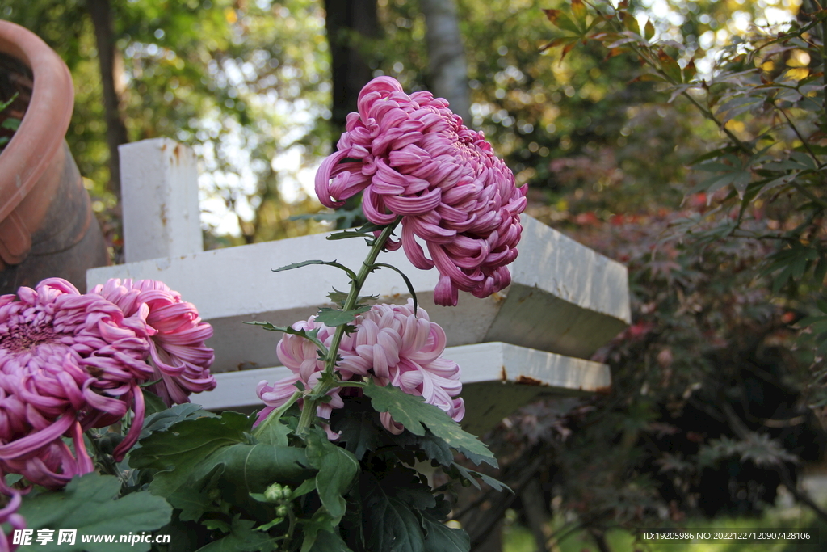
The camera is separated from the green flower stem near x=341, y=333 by 57 cm.
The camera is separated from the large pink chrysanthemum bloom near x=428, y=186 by 54 cm.
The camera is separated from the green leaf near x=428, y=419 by 53 cm.
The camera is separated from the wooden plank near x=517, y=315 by 80 cm.
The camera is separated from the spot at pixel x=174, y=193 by 96 cm.
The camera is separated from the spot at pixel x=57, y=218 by 82 cm.
